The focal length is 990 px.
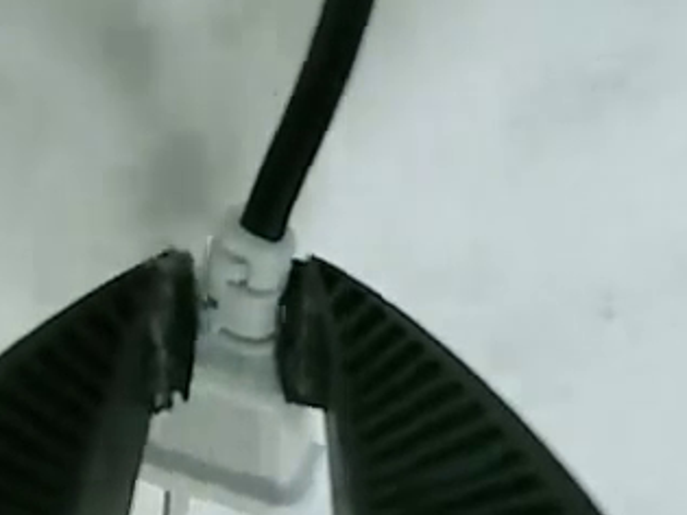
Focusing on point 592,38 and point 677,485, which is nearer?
point 592,38

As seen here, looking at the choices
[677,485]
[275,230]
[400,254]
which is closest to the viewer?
[275,230]

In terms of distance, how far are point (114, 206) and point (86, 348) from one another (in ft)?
0.117

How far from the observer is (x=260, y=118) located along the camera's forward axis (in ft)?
0.436

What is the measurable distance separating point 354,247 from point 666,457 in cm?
6.5

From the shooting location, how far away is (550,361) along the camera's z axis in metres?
0.159

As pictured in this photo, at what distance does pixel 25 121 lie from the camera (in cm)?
13.3

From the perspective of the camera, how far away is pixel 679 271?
0.487ft

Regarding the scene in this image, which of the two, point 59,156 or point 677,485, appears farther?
point 677,485

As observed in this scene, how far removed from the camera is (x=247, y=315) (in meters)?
0.128

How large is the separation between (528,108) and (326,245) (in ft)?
0.114

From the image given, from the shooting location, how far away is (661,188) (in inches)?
5.52

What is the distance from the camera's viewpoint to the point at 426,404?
0.105 metres

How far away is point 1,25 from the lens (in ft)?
0.407

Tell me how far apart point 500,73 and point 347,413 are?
0.167 feet

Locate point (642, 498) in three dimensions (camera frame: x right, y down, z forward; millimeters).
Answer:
(49, 39, 177)

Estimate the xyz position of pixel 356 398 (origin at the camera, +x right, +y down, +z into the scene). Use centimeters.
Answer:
(0.1, 1.4, 10.6)

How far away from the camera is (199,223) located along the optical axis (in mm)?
143

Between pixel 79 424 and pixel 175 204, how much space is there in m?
0.048

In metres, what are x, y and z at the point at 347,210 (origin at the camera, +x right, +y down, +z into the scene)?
(0.001, -0.007, 0.142)

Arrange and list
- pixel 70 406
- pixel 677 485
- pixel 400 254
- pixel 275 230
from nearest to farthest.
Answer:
pixel 70 406, pixel 275 230, pixel 400 254, pixel 677 485
